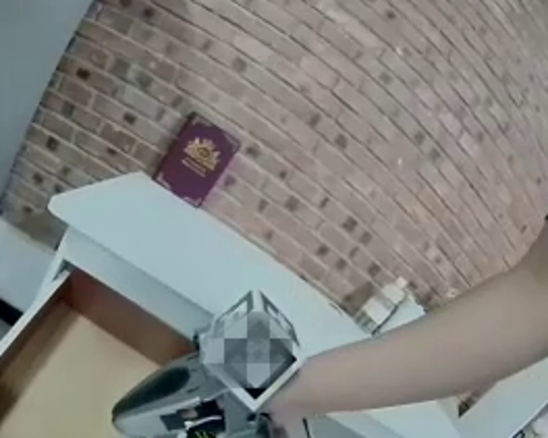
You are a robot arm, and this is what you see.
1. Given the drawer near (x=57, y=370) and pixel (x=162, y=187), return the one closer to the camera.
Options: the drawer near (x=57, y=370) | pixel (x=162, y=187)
the drawer near (x=57, y=370)
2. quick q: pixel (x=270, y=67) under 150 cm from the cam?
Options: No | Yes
Yes
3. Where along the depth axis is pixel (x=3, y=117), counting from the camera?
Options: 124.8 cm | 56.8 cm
56.8 cm
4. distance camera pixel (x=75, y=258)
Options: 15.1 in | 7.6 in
15.1 in
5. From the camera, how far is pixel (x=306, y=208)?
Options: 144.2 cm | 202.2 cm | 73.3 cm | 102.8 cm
102.8 cm
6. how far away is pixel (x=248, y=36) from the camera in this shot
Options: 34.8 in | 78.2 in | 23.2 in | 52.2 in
34.8 in
